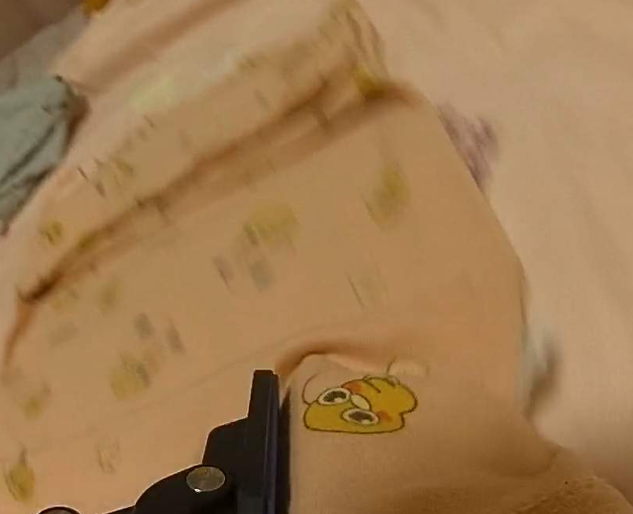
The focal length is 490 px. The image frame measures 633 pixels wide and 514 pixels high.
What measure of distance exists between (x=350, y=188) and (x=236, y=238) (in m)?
0.07

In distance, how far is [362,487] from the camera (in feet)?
0.27

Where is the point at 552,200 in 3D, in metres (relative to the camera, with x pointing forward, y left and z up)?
(0.169, -0.090, 0.021)

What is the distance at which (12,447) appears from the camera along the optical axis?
243mm

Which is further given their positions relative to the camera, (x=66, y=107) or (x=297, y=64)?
(x=66, y=107)

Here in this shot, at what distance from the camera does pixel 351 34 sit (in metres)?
0.30

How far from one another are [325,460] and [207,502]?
26mm

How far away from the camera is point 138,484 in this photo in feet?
0.59

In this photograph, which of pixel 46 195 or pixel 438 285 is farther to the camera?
pixel 46 195

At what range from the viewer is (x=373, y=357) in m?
0.17

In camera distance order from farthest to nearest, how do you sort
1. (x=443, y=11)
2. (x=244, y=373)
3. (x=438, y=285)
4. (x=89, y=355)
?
(x=443, y=11) → (x=89, y=355) → (x=244, y=373) → (x=438, y=285)

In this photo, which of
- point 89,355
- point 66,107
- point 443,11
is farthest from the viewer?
point 66,107

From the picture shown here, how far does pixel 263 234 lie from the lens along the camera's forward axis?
9.64 inches

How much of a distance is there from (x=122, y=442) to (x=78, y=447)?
3.6cm

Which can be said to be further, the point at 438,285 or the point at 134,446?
the point at 134,446

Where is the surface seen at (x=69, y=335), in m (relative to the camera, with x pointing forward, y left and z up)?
(0.288, 0.162, -0.052)

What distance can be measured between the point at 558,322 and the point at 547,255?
2.7 centimetres

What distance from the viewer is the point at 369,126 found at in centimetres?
25.1

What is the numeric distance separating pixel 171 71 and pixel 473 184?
1.439 feet

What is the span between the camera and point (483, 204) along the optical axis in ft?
0.59

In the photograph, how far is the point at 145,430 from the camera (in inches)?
7.87

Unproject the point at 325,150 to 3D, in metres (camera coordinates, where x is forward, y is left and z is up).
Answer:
(0.262, -0.005, 0.058)

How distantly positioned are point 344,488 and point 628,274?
0.12 m
